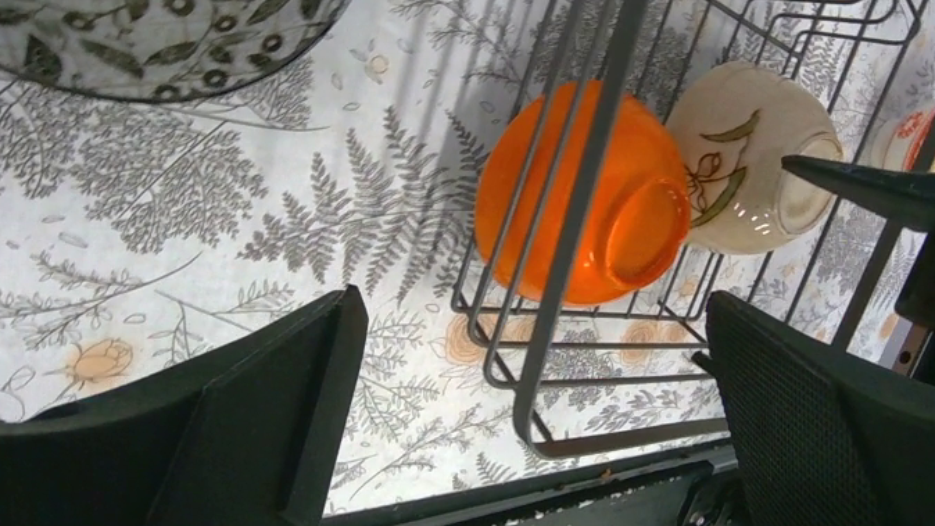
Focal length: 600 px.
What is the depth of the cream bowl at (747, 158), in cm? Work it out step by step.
Physical span: about 10.4 cm
Opposite edges: (740, 61), (775, 249)
Span in the image = sqrt((775 - 740)^2 + (249 - 61)^2) = 191 px
Depth = focal length * physical span / span in the image = 600 * 10.4 / 191 = 32.7 cm
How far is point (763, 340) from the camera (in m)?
0.109
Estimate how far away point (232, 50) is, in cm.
16.8
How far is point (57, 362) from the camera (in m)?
0.224
